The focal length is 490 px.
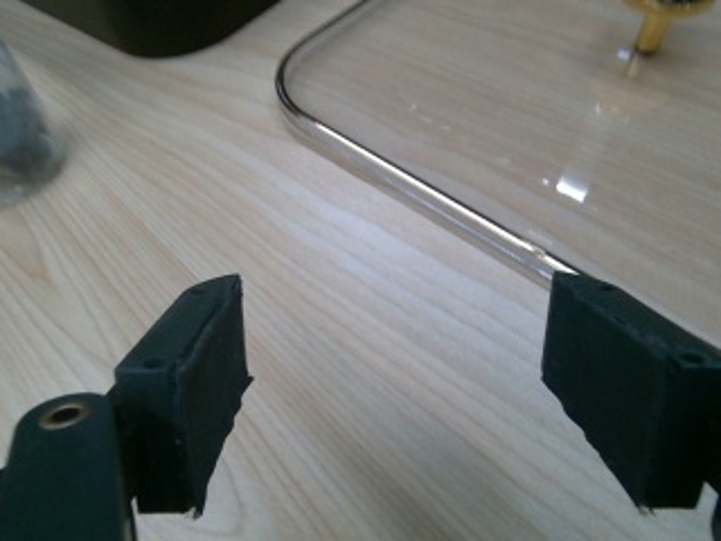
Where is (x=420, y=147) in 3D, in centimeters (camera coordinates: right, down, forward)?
(2.3, -4.8, 19.2)

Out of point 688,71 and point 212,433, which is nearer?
point 212,433

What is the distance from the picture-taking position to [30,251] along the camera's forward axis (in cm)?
18.5

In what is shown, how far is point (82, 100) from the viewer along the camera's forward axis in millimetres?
234

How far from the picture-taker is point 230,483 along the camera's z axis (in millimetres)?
132

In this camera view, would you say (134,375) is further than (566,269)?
No

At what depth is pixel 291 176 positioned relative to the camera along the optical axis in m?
0.192

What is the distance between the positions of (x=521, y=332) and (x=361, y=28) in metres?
0.173

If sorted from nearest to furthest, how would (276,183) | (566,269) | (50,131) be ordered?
(566,269)
(276,183)
(50,131)

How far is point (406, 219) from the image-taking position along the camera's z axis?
0.174 meters

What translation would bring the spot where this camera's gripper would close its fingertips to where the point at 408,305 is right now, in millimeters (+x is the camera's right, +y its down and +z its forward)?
(8, 5, 43)

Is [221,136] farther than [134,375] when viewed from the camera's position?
Yes

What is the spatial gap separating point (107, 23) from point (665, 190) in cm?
26.0

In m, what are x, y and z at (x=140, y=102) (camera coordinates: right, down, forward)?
(-0.104, -0.079, 0.229)

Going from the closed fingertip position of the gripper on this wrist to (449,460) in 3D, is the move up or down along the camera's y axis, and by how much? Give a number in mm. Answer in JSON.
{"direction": "down", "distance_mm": 44}

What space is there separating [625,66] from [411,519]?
7.72 inches

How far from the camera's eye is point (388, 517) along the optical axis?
0.123 meters

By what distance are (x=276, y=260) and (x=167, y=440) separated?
109 millimetres

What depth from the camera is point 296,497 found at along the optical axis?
128mm

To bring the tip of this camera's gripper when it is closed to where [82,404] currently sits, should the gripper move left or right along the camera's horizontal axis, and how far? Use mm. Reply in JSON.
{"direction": "left", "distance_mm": 44}

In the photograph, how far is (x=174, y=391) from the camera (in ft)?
0.208

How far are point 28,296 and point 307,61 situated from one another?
0.505 feet

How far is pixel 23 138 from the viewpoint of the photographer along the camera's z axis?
199mm

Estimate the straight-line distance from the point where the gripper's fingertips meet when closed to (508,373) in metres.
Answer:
0.050

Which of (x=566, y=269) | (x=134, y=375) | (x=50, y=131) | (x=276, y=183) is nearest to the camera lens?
(x=134, y=375)

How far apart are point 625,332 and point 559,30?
0.644ft

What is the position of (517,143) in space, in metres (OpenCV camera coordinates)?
(0.060, -0.049, 0.188)
